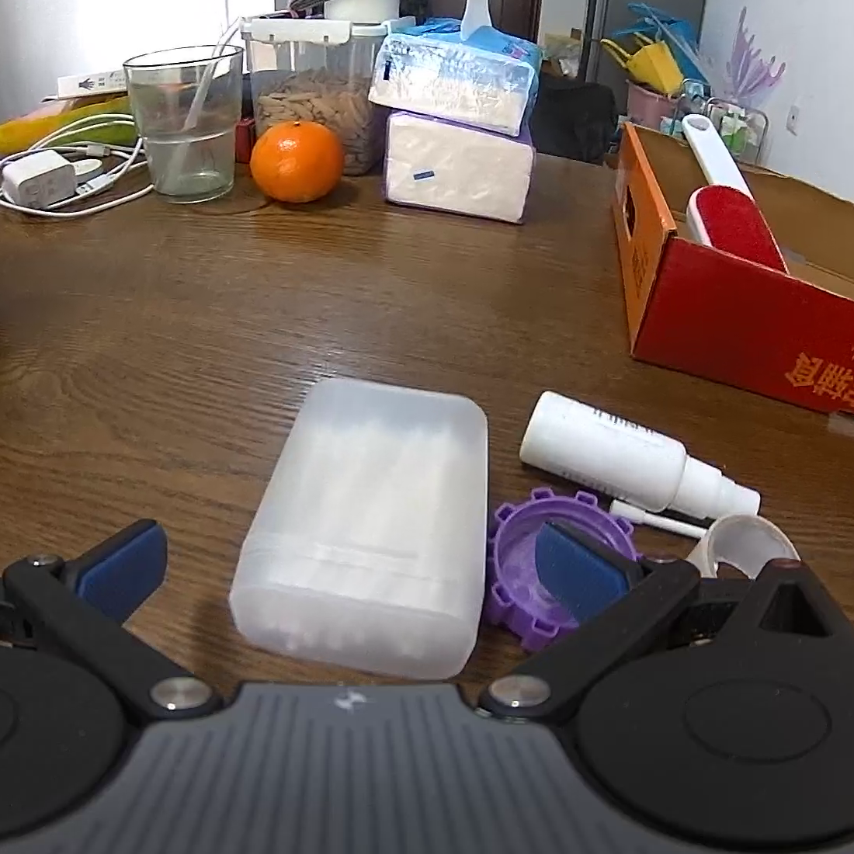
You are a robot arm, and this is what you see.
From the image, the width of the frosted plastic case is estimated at 2.5 inches.
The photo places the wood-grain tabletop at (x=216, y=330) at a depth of 11.0 inches.
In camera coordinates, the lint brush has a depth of 11.9 inches.
